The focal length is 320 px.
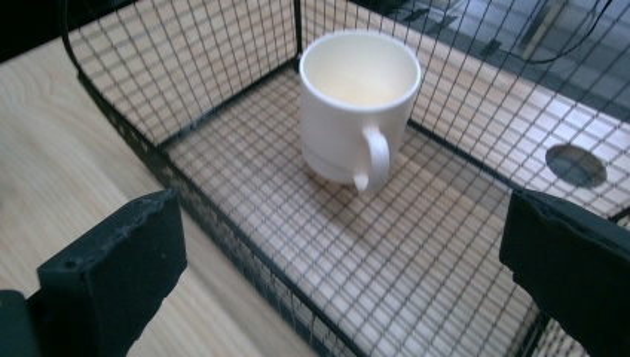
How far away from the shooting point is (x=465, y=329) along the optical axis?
21.4cm

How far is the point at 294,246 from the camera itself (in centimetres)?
24.8

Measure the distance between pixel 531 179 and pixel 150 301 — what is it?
0.301 m

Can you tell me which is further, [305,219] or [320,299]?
[305,219]

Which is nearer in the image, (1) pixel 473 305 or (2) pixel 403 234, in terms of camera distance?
(1) pixel 473 305

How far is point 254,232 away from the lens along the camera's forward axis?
0.255 metres

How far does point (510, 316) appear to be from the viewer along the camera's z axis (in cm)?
21.8

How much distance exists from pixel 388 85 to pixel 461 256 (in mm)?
143

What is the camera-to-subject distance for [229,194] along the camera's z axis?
0.274m

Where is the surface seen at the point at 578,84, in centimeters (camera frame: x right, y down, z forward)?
(91.3, -32.5, 110.7)

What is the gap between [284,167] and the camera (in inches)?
11.37

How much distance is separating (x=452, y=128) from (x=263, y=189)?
0.618ft

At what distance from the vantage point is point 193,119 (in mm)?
317

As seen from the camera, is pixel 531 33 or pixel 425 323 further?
pixel 531 33

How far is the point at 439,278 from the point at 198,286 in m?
0.175

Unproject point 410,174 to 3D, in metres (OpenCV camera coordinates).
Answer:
(0.084, -0.003, 0.282)

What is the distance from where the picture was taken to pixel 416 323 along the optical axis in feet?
0.711

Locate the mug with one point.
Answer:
[357,104]
